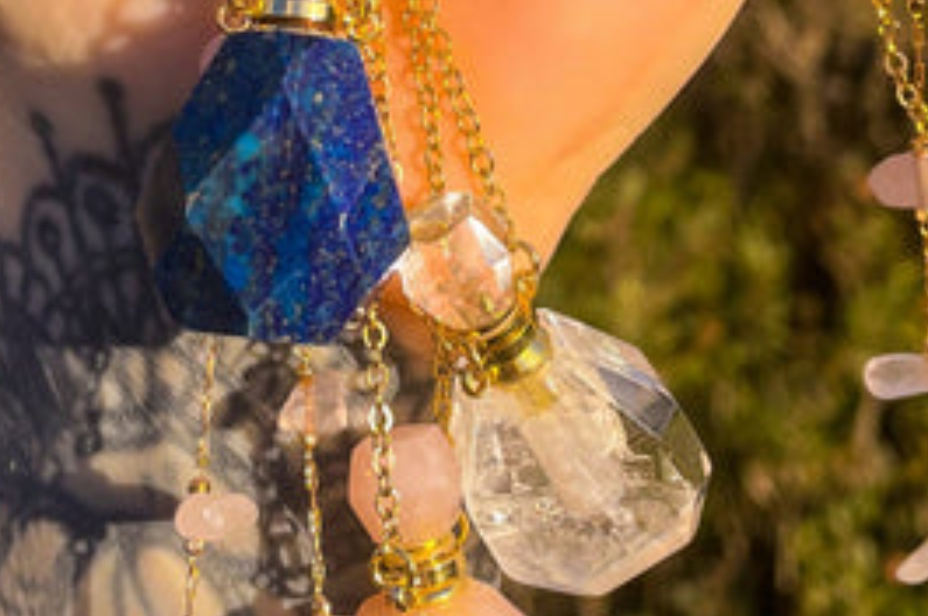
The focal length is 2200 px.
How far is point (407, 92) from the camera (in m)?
0.230
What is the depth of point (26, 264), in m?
0.236
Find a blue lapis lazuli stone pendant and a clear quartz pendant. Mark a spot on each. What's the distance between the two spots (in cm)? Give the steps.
Blue lapis lazuli stone pendant: pixel (281, 134), depth ≈ 19.9 cm
Clear quartz pendant: pixel (579, 463), depth ≈ 21.6 cm
Difference across the image ≈ 4.3 cm
Depth difference = 21.6 − 19.9 = 1.7 cm
Distance = √(difference across the image² + depth difference²) = √(4.3² + 1.7²) = 4.6 cm
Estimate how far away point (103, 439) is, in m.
0.226
